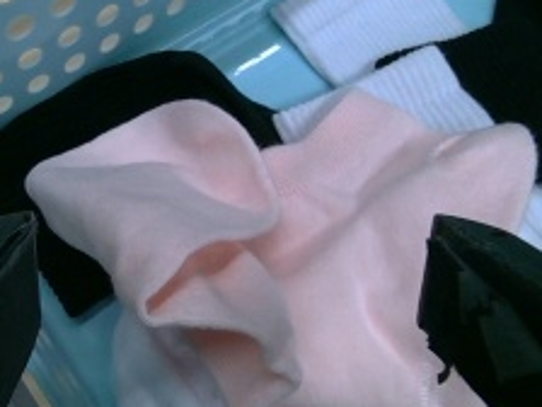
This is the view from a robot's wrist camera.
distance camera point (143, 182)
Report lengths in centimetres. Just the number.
15.7
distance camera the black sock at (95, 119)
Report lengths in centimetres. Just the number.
18.5
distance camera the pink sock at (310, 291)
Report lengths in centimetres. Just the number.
15.9
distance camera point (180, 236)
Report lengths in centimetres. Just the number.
13.6
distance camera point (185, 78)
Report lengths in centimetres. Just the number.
19.1
